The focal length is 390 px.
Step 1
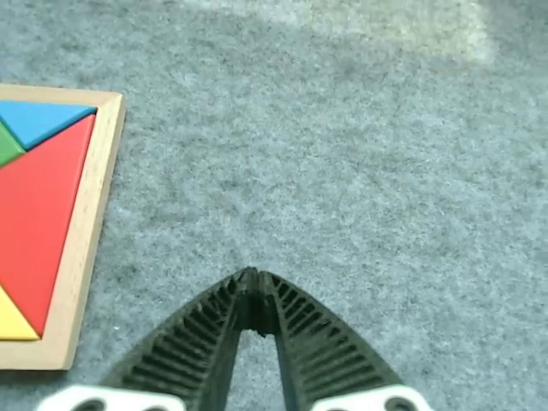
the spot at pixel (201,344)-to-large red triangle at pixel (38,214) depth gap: 65 millimeters
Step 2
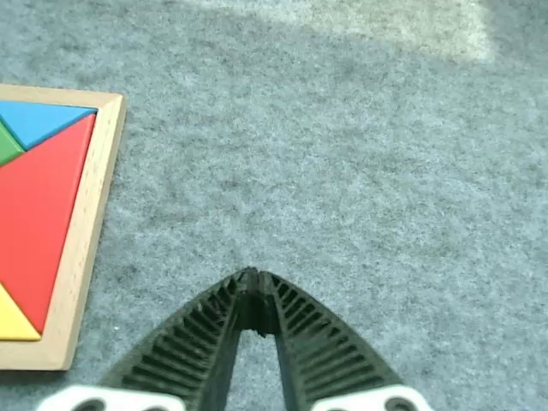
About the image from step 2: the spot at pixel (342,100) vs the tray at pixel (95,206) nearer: The tray at pixel (95,206)
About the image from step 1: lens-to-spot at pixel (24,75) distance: 192 millimeters
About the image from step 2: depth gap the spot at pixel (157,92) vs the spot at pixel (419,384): 39 millimeters
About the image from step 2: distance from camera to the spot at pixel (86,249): 154 millimeters
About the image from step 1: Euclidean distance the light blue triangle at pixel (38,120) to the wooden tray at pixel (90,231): 59 millimeters
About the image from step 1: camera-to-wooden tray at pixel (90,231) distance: 157 millimeters
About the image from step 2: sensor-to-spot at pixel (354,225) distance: 183 millimeters
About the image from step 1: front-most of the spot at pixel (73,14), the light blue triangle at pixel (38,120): The light blue triangle at pixel (38,120)
